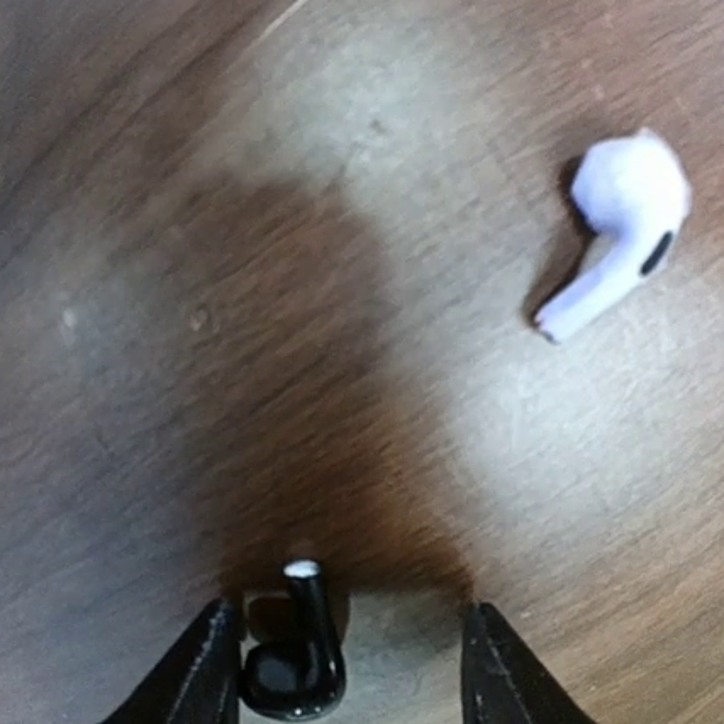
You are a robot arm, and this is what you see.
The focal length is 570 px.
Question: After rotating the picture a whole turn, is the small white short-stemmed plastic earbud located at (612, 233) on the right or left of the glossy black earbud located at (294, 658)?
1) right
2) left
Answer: 1)

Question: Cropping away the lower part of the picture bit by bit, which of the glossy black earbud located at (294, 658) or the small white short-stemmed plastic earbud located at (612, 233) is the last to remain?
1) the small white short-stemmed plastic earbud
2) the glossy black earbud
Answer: 1)

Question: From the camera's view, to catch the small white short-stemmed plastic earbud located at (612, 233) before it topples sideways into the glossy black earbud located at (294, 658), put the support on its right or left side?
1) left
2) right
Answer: 1)

